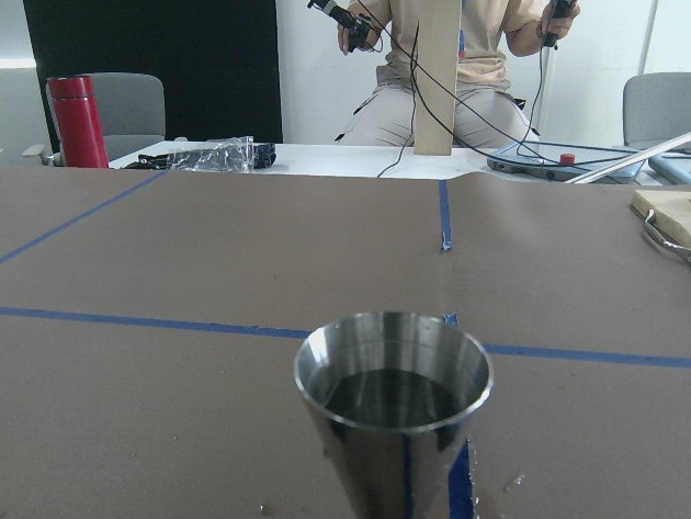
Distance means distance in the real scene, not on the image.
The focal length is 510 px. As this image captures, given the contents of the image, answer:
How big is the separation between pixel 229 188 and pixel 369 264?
11.73 inches

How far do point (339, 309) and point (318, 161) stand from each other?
90.3 centimetres

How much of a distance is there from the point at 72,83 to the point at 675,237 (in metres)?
0.843

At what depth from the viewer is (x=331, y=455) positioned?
0.121m

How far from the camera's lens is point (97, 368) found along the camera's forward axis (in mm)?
317

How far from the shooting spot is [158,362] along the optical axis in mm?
321

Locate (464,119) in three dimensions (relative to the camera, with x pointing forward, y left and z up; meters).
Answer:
(1.569, -0.366, 0.432)

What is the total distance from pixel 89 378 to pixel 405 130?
1.349 m

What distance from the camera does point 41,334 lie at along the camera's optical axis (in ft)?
1.161

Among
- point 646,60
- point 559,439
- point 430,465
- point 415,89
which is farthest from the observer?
point 646,60

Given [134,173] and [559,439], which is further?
[134,173]

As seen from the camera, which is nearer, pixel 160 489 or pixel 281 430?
pixel 160 489

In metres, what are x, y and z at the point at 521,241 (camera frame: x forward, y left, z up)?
(0.491, -0.170, 0.017)

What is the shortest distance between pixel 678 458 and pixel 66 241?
523 millimetres

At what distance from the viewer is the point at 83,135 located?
2.724ft

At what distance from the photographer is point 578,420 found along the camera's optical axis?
0.881 feet

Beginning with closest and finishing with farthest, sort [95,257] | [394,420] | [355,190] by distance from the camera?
1. [394,420]
2. [95,257]
3. [355,190]

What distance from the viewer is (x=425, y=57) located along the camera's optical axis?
1.197 m

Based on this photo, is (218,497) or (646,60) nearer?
(218,497)

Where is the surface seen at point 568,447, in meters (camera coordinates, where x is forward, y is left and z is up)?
(0.252, -0.111, -0.093)

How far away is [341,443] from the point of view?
112 mm

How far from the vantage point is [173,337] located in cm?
34.7

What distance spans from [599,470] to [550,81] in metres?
2.505
